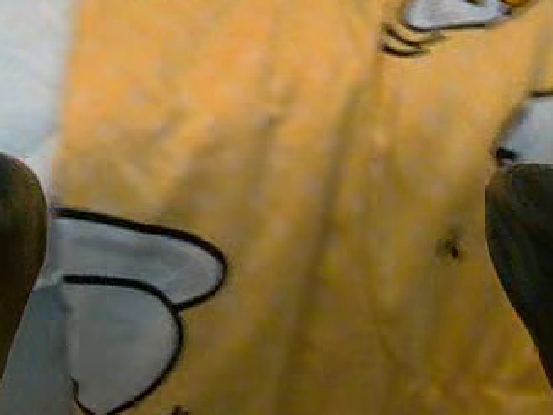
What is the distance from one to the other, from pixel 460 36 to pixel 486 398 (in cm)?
24.8

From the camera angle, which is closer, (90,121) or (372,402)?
(90,121)

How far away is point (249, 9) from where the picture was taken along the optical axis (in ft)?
1.514

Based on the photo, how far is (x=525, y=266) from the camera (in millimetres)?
97

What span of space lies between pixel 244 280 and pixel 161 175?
8.3cm

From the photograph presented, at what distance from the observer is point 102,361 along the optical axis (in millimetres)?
457

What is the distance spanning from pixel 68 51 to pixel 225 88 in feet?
0.361

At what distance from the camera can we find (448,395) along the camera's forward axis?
508mm

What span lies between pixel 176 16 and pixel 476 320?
0.277 meters

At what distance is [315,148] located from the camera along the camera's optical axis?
1.386ft

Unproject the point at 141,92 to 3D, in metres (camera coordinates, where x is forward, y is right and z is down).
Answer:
(0.415, -0.084, -0.071)

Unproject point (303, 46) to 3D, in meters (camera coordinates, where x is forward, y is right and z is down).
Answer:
(0.439, 0.017, -0.103)

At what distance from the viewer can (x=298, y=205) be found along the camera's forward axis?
0.424m

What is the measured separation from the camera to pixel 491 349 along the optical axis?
1.552ft

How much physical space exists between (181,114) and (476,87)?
185mm

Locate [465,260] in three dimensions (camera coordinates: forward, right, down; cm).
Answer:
(44.7, 11.6, 3.1)

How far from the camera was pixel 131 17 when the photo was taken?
45.0cm

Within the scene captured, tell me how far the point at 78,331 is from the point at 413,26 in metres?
0.295

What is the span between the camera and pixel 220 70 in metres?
0.427
